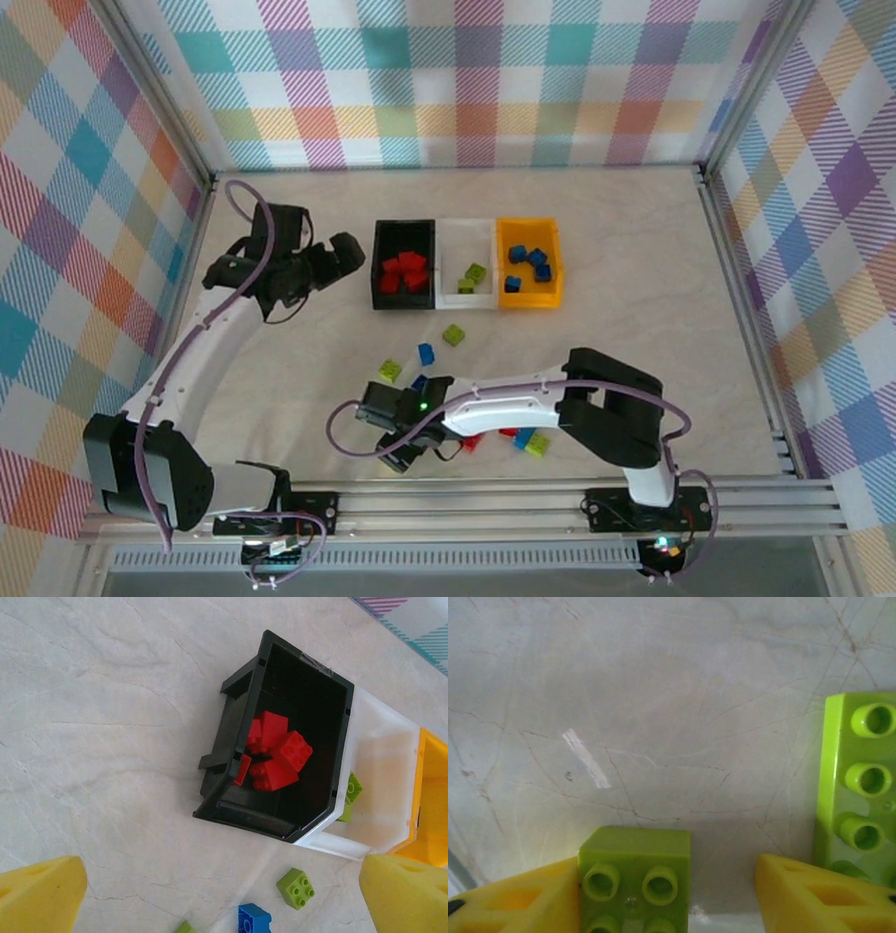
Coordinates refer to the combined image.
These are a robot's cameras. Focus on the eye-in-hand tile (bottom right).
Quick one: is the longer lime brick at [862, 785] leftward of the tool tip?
no

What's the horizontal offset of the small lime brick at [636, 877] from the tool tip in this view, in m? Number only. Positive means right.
-0.011

